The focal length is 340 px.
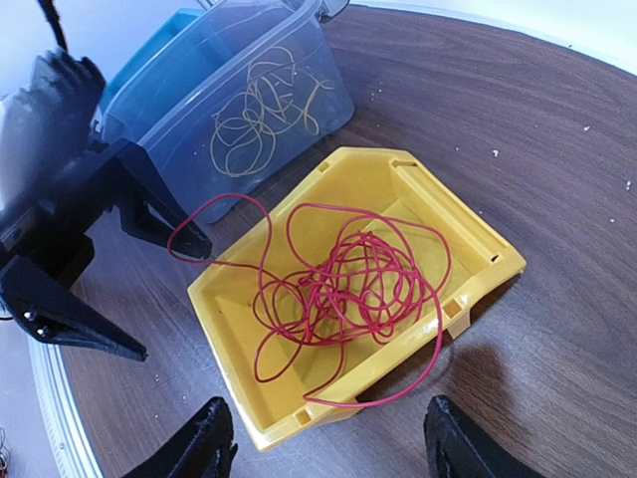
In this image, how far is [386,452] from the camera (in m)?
0.19

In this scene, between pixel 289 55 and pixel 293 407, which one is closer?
pixel 293 407

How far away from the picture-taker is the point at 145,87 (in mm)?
318

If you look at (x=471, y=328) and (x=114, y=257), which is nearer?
(x=471, y=328)

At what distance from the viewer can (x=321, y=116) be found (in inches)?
11.37

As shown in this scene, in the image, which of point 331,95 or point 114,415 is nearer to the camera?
point 331,95

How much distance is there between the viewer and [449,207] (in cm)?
19.9

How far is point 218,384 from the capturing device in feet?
0.88

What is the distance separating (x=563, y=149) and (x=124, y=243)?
51.3cm

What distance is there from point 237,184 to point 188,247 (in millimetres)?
123

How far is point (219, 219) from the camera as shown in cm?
33.2

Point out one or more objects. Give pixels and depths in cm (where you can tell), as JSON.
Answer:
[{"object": "red cable", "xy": [348, 288]}, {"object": "yellow-orange cable", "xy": [264, 119]}, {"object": "yellow bin", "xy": [478, 239], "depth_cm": 18.1}, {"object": "clear bin", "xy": [333, 96]}]

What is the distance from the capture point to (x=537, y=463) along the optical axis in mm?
147

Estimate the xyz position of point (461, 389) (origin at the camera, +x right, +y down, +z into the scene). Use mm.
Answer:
(89, 98, 190)

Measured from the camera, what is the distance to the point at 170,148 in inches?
9.13

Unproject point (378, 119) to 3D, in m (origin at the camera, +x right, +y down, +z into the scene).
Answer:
(0.052, -0.110, 0.301)

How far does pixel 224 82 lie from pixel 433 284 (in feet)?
0.66

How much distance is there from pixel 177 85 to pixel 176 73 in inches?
0.58
